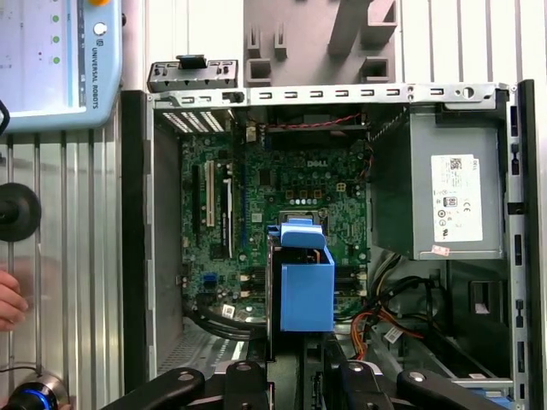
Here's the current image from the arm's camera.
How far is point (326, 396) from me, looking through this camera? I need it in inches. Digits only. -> 4.7
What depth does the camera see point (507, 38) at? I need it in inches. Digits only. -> 18.0
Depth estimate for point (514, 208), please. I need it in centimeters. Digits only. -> 28.9
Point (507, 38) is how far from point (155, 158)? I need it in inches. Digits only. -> 19.3
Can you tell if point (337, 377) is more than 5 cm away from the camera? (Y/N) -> Y.
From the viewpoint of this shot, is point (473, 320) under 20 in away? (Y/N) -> Y.
